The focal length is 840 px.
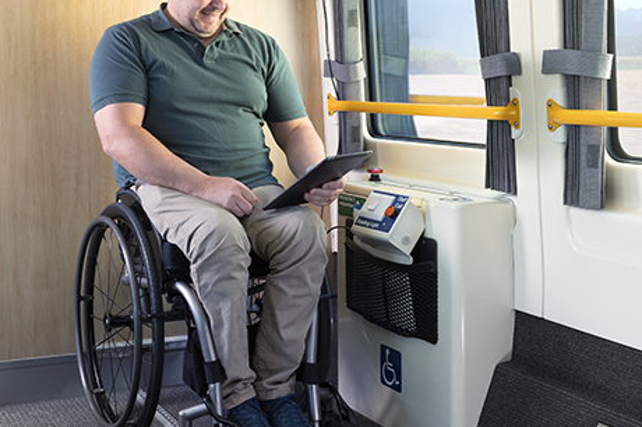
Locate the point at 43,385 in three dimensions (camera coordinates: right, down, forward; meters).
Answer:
(-0.94, 0.59, 2.85)

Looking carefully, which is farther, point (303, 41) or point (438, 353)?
point (303, 41)

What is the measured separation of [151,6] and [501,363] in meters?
1.66

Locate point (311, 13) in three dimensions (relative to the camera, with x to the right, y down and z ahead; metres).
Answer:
(-0.03, -0.75, 3.11)

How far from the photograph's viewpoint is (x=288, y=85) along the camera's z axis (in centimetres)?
269

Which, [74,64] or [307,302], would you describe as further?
[74,64]

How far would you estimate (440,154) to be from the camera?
2.58 meters

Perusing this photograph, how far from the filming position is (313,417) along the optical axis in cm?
222

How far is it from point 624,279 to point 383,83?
1.19 m

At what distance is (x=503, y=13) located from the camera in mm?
2189

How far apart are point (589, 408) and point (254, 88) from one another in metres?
1.31

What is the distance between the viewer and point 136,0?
9.38 feet

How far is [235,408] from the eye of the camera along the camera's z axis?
216 cm

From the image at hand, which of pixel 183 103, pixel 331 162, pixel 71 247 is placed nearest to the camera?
pixel 331 162

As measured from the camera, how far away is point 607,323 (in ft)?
6.78

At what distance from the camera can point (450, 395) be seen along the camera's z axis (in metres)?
2.24

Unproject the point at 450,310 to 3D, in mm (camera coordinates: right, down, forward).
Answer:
(340, 255, 2220)

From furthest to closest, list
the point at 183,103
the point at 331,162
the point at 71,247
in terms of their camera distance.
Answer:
the point at 71,247, the point at 183,103, the point at 331,162

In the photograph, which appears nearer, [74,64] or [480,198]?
[480,198]

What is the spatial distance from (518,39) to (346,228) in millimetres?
781

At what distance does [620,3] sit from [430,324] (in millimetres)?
938

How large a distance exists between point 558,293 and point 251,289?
0.82m

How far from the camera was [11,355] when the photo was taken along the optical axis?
2816mm
